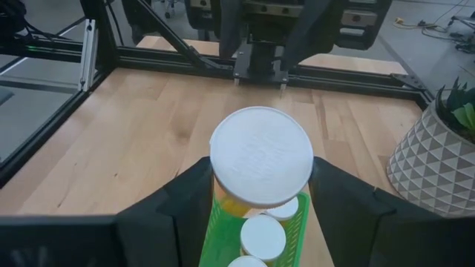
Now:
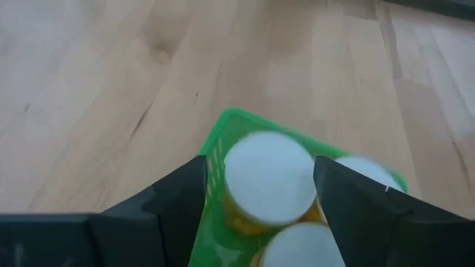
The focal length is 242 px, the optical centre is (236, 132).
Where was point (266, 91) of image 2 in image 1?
hidden
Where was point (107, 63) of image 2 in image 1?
[153, 147]
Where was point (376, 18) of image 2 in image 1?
[313, 101]
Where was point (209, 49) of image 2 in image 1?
[210, 133]
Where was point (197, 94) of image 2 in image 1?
hidden
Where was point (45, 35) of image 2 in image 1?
[118, 135]
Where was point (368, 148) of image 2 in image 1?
hidden
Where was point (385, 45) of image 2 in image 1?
[318, 118]
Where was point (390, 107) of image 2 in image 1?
[319, 157]
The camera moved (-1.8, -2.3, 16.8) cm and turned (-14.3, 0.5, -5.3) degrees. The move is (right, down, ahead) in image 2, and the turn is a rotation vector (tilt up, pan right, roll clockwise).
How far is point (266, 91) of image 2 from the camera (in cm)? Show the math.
In image 1: hidden, so can't triangulate
Estimated depth ~ 23.2 cm
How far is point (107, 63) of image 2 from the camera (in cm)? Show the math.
In image 1: (153, 147)
Lens distortion: small
With the camera's turn undone = (153, 147) rotated by (14.3, -0.5, 5.3) degrees = (151, 78)
Disparity in x = 151 - 107 = 44 px
Pixels from centre = 151 - 236 = -85 px
Depth = (focal length * move right - pixels from centre * move ahead) / disparity = (242 * (-1.8) - (-85) * 16.8) / 44 = (-435.6 - (-1428)) / 44 = 992.4 / 44 = 22.6 cm
